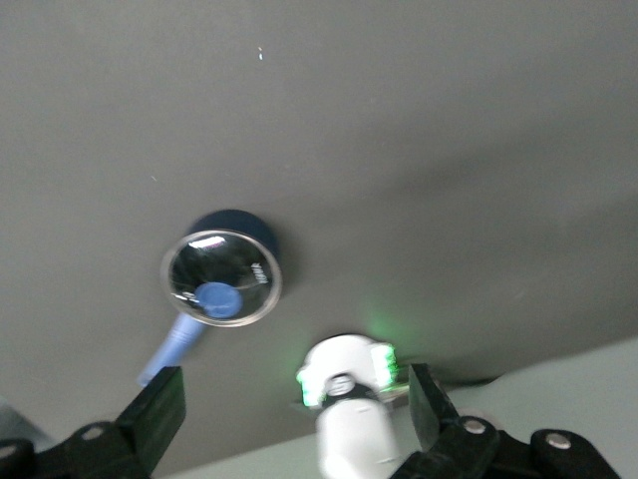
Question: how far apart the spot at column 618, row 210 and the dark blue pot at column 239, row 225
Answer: 637 millimeters

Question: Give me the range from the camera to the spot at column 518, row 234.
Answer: 667 millimeters

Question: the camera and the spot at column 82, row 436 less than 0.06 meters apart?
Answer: no

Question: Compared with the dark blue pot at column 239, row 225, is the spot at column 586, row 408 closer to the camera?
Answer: no

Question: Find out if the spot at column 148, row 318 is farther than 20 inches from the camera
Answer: yes

